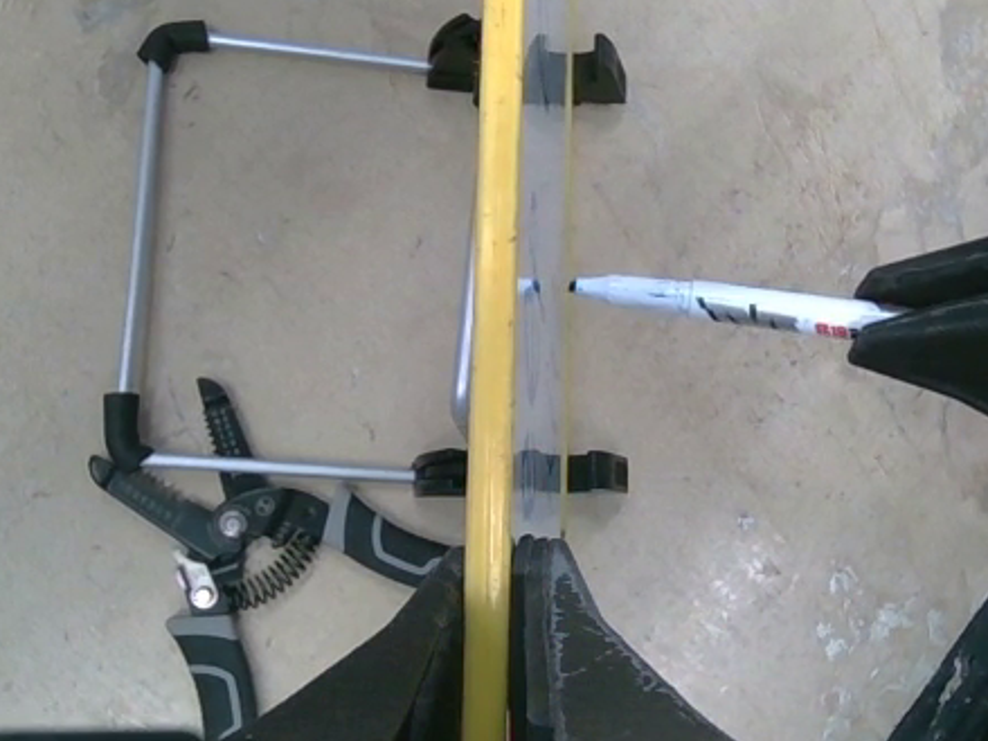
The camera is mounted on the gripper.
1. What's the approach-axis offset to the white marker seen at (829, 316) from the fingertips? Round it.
The forward distance from the fingertips along the tool axis to the white marker seen at (829, 316) is 9 centimeters.
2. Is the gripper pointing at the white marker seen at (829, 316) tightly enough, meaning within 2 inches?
no
